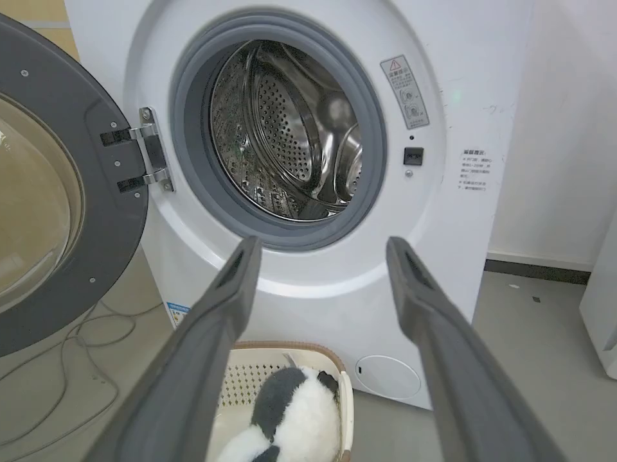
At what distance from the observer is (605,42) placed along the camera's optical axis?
0.60 metres

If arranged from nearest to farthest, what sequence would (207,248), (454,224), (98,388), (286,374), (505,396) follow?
1. (505,396)
2. (454,224)
3. (286,374)
4. (207,248)
5. (98,388)

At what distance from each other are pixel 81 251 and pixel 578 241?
1.08m

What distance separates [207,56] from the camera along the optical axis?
16.47 inches

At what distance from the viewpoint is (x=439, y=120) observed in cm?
34.0

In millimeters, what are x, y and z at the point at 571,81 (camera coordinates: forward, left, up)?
(650, -576, 328)

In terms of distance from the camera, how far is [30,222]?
0.43 meters

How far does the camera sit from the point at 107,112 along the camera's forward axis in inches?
17.75

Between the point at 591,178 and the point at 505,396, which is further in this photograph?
the point at 591,178

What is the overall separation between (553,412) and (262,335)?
1.830 ft

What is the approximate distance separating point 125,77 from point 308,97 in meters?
0.41

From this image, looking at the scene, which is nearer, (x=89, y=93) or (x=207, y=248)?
(x=89, y=93)

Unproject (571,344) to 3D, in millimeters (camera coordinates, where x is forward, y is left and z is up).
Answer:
(673, -588, -255)

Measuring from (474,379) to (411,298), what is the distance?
0.98 inches

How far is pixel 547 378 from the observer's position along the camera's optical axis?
609 millimetres

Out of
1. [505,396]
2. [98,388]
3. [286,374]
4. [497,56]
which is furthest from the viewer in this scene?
[98,388]

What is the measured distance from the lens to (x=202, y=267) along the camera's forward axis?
59.9 cm

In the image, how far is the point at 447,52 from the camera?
0.984 feet

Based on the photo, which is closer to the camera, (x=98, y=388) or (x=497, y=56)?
(x=497, y=56)

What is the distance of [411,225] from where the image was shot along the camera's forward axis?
41.8 cm

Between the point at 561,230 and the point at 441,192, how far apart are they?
654mm

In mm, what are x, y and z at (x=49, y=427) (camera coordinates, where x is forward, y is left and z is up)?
(619, 514, -392)

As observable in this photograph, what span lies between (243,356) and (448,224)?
41.5 cm
